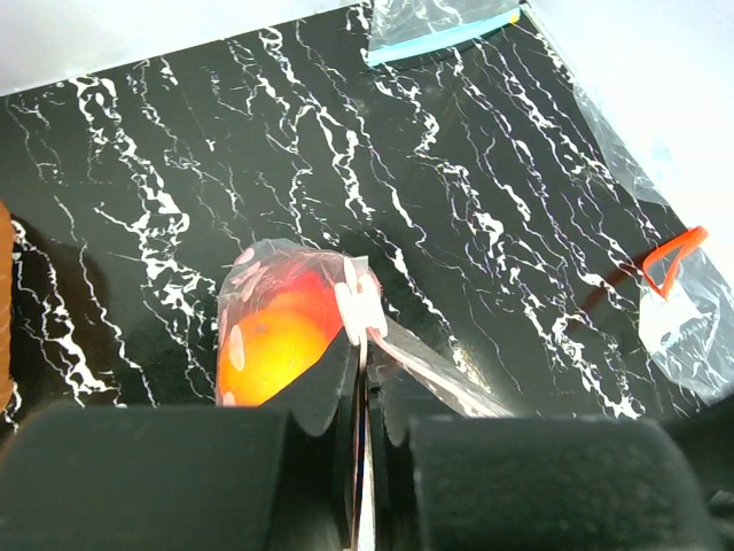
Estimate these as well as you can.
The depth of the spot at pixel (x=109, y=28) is 454mm.
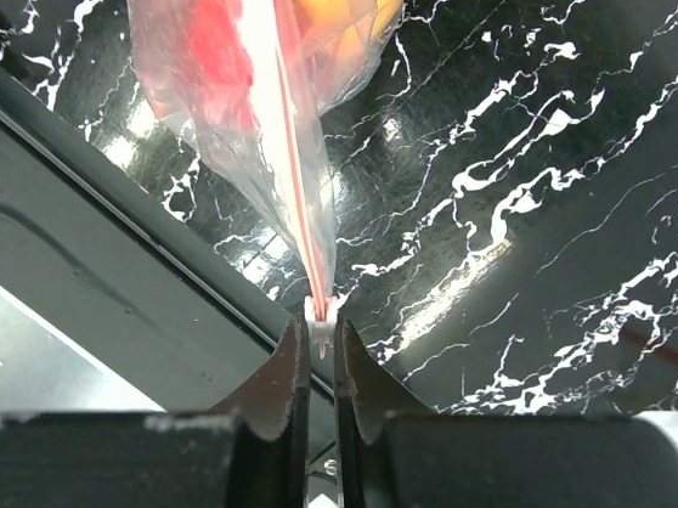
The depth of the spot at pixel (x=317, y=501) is 471mm.
